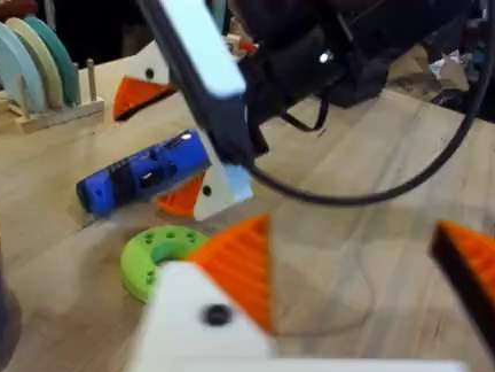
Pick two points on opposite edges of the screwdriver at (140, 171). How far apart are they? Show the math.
Physical span ≈ 5.1 cm
Endpoints: (132, 153), (151, 196)
Apparent span = √((151 - 132)² + (196 - 153)²) = 47 px
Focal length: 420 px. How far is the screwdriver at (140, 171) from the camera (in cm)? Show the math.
Depth = focal length × physical span / apparent span = 420 × 5.1 / 47 = 45.6 cm
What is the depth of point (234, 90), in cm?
24.5
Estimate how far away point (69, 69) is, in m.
0.538
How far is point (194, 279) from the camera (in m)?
0.126
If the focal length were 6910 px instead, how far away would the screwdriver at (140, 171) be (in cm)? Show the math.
Depth = focal length × physical span / apparent span = 6910 × 5.1 / 47 = 749.8 cm
